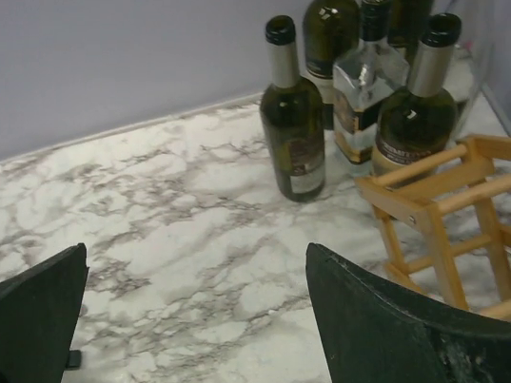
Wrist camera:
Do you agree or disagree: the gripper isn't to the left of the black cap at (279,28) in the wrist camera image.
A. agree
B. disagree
B. disagree
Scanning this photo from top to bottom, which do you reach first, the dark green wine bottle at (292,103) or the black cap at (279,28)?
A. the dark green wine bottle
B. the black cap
B. the black cap
